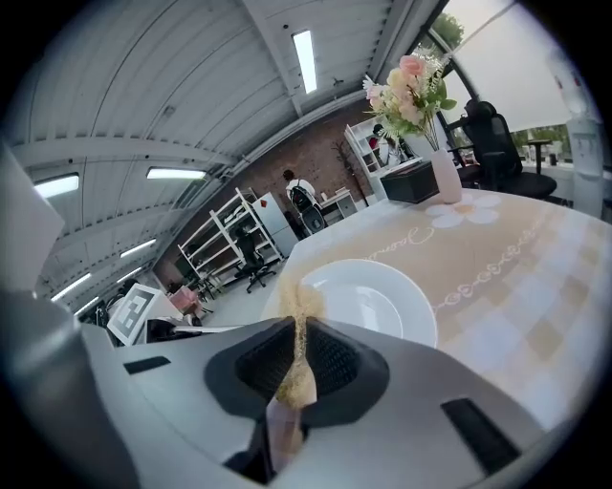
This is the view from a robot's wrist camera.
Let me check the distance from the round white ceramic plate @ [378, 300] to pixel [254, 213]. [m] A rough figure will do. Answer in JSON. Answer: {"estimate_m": 3.3}
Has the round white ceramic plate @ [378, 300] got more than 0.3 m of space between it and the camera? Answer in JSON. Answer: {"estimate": false}
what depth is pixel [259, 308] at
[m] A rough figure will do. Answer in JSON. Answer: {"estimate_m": 1.9}
